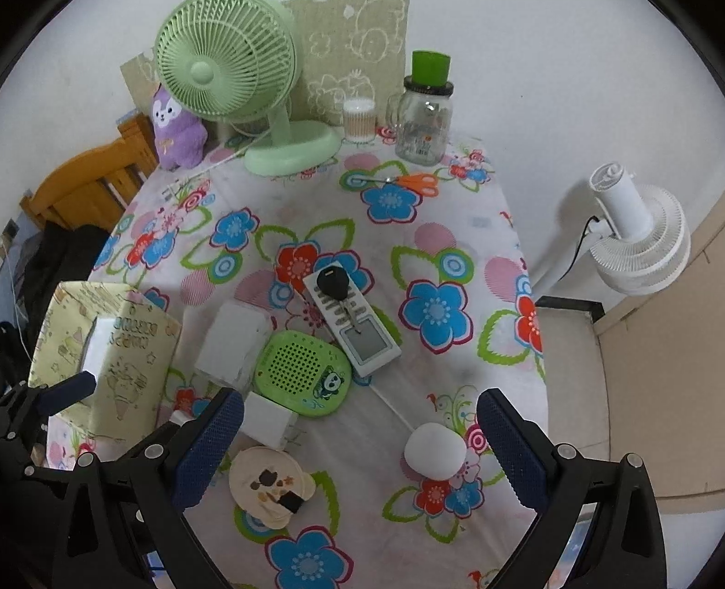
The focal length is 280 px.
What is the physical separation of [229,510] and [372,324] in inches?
9.34

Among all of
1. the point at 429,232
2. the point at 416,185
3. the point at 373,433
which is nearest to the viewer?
the point at 373,433

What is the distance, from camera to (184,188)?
1.389 ft

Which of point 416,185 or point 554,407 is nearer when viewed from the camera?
point 416,185

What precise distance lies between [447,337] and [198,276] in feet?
1.01

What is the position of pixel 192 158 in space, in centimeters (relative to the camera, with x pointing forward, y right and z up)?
(44.4, -33.6, 27.7)

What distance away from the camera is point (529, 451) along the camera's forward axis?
0.214 ft

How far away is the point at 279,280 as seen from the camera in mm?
314

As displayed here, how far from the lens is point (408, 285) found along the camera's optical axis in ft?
1.01

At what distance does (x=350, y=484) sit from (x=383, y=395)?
3.51 inches

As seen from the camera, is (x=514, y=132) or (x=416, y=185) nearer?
(x=416, y=185)

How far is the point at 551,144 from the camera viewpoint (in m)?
0.45

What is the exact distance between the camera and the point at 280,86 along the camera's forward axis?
0.866ft

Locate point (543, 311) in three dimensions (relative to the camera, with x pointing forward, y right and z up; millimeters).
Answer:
(1088, 818, -65)

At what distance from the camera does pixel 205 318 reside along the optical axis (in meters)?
0.29

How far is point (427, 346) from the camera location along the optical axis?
271 millimetres

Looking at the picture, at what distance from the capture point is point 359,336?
260 millimetres

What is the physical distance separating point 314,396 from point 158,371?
177mm

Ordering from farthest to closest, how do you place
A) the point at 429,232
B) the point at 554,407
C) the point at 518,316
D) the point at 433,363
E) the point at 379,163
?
the point at 554,407, the point at 379,163, the point at 429,232, the point at 518,316, the point at 433,363

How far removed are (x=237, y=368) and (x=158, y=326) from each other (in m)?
0.11

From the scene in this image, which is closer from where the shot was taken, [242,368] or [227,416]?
[227,416]

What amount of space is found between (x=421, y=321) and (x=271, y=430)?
0.588 feet

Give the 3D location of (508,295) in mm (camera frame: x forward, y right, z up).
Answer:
(298, 169, 0)
